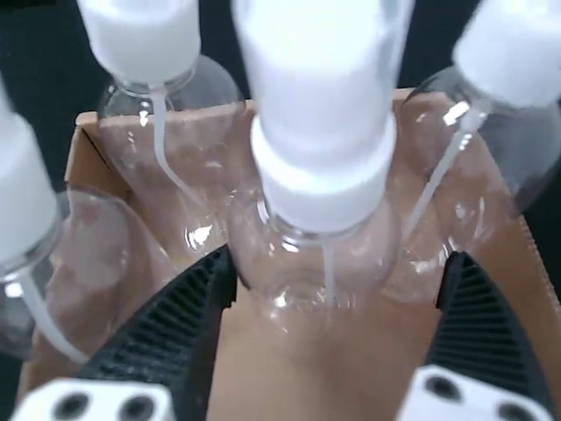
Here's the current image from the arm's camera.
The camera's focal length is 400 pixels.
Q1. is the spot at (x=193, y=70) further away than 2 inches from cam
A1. yep

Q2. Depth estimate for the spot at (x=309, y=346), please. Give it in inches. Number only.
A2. 6.5

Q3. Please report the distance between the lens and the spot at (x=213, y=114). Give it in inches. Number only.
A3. 4.2

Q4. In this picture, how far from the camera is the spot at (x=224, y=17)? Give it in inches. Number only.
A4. 10.2

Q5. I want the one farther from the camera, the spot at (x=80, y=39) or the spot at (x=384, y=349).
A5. spot at (x=80, y=39)

